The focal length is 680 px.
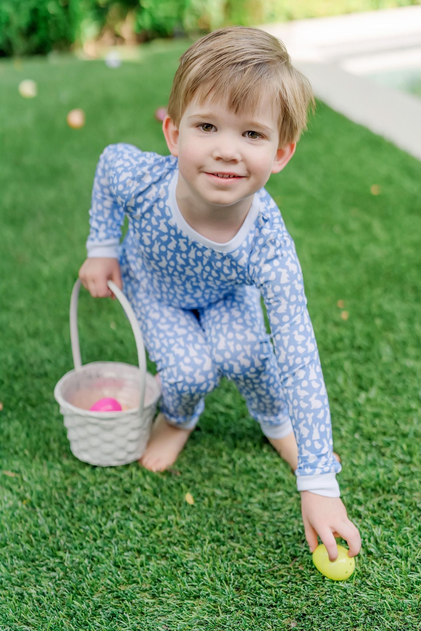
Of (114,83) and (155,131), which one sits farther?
(114,83)

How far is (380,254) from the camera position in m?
3.03

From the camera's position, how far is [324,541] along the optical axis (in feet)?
4.55

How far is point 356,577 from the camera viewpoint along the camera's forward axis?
1539mm

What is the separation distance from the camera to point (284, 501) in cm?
176

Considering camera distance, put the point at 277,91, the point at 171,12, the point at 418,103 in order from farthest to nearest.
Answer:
the point at 171,12, the point at 418,103, the point at 277,91

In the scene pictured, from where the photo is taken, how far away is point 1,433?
1.99 meters

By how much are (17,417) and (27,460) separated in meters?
0.21

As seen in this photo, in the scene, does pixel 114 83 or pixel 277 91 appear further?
pixel 114 83

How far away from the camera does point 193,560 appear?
5.24ft

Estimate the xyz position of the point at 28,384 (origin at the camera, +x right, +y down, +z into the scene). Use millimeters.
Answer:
(-597, 227, 2221)

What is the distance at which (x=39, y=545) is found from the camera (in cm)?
162

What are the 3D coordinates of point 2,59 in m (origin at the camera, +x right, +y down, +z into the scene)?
(-2.44, -3.01, 7.92)

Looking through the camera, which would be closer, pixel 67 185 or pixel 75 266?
pixel 75 266

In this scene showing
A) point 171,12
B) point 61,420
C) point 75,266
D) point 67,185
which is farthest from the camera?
point 171,12

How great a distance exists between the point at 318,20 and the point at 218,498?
8.51 metres

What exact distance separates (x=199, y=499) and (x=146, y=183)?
838mm

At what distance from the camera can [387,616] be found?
145 cm

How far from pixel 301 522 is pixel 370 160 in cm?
290

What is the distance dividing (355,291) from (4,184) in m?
2.14

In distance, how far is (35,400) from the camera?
2.15 meters

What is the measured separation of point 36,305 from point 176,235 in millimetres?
1138

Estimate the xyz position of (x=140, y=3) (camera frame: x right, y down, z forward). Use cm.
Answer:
(-86, -382, 829)
